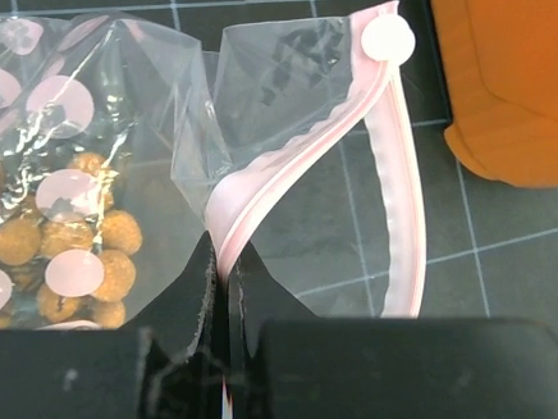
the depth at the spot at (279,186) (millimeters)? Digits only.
130
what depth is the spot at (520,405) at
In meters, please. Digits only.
0.033
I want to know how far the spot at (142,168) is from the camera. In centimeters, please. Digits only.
31.1
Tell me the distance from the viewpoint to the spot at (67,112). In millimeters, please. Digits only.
299
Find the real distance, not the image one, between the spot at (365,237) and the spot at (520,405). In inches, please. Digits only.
14.0
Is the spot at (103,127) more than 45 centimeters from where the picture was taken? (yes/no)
No
